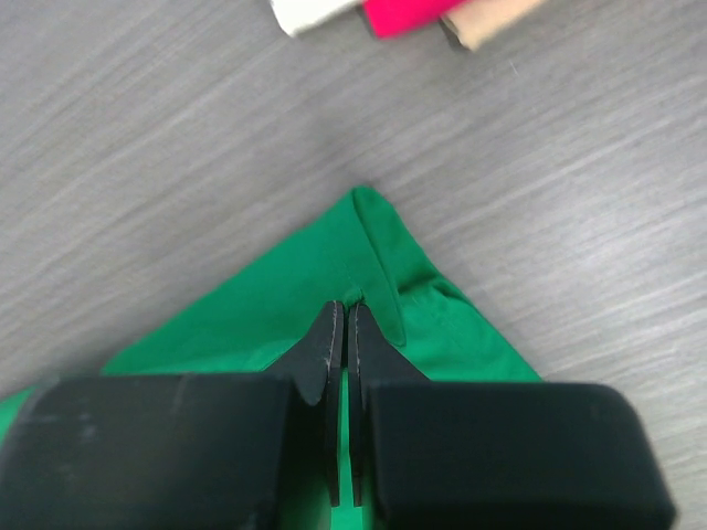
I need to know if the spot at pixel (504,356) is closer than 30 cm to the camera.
yes
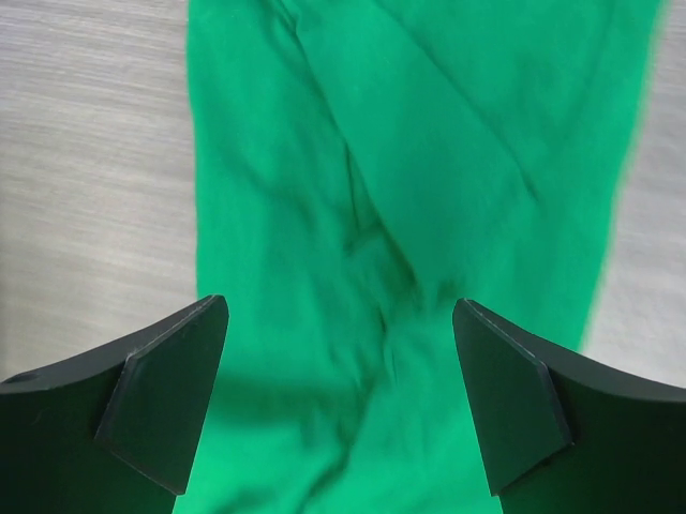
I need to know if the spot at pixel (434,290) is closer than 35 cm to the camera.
yes
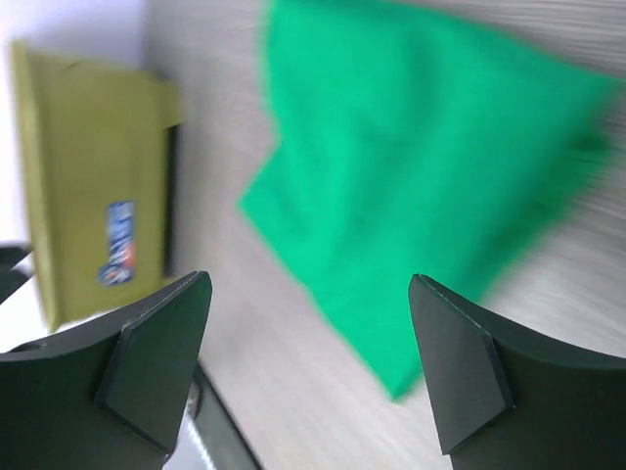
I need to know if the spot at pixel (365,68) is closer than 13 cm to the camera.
no
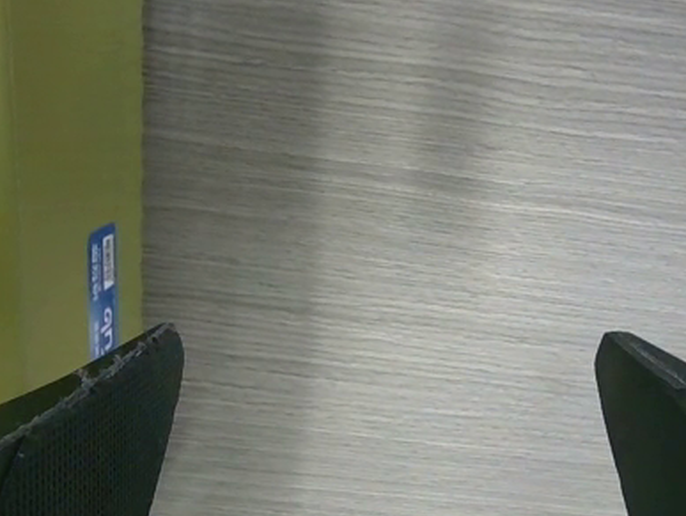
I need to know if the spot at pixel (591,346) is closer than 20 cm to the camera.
no
